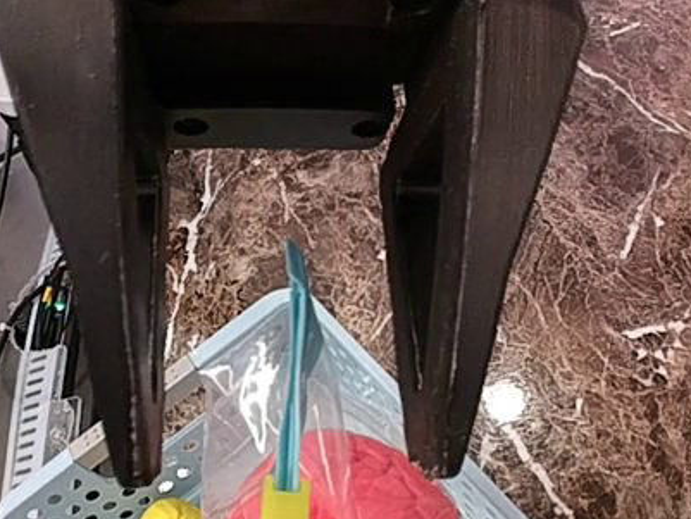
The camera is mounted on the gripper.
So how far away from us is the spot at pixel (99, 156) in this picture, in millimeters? About 73 millimeters.
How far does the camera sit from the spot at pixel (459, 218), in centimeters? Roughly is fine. About 8 centimeters.
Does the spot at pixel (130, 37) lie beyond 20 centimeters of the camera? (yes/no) No.
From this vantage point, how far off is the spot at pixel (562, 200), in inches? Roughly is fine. About 15 inches.
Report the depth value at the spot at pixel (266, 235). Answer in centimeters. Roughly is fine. About 44 centimeters.
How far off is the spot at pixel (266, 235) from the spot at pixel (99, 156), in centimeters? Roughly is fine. About 37 centimeters.
